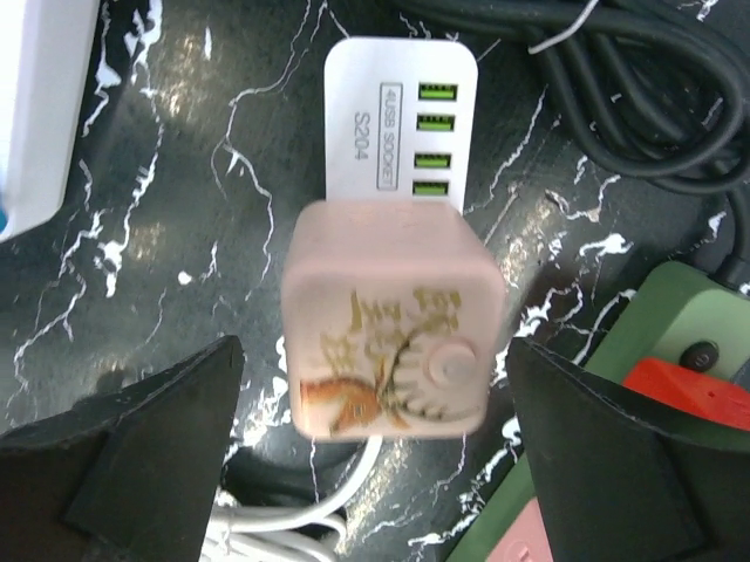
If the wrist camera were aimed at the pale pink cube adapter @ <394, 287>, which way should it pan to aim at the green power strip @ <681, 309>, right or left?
Right.
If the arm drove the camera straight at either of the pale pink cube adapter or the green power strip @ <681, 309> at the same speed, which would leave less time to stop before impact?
The pale pink cube adapter.
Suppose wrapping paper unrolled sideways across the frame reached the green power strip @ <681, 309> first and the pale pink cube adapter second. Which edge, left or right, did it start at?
Right.
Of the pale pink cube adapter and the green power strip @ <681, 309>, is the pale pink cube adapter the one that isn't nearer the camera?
No.
